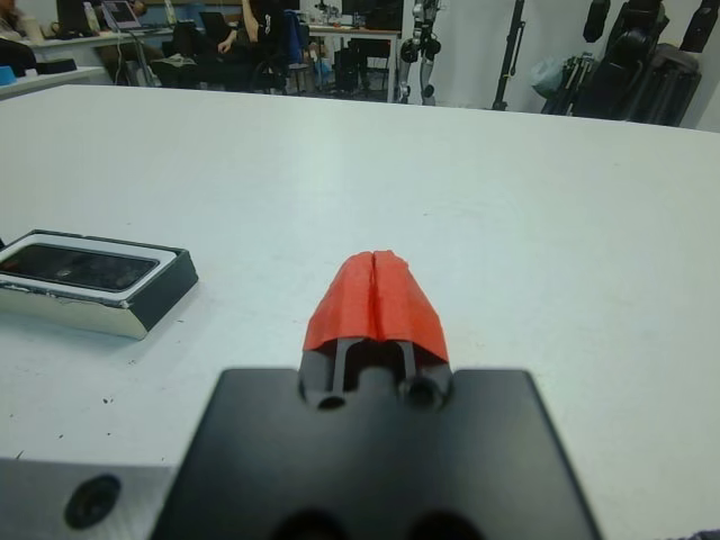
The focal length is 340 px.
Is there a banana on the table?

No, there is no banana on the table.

Tell me the distance between the surface at column 440, row 70 and the box located at column 159, row 295. Roughly is fine.

281 cm.

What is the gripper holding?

Nothing

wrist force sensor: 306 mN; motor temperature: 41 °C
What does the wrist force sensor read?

306 mN

When you look at this picture and think about how far things are from the camera, which would you say is nearer, the surface at column 141, row 23 or the surface at column 116, row 320?

The surface at column 116, row 320.

Quick sanity check: the box located at column 159, row 295 more than 7 cm out from the camera?

Yes.

Looking at this photo, what's the depth of the surface at column 554, row 142? Roughly is fine.

42 cm.

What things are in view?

A white table, a small box with a dark panel on top, a gripper with red fingertips, and people, desks and equipment in the background.

